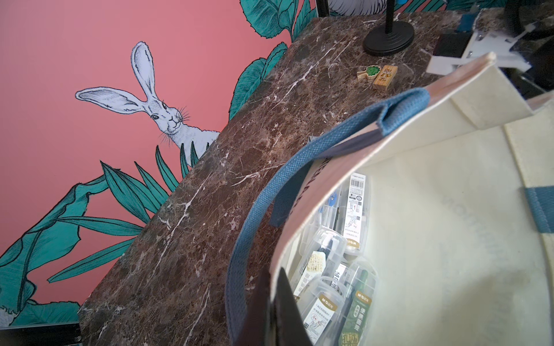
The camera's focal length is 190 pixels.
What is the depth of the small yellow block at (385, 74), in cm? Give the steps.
Physical span: about 6.9 cm
Endpoints: (377, 89), (391, 65)
Apparent span = sqrt((391 - 377)^2 + (89 - 65)^2) = 28 px
Depth = focal length * physical span / apparent span = 190 * 6.9 / 28 = 46.8 cm
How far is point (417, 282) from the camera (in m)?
0.24
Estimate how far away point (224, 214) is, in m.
0.46
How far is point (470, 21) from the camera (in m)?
0.45
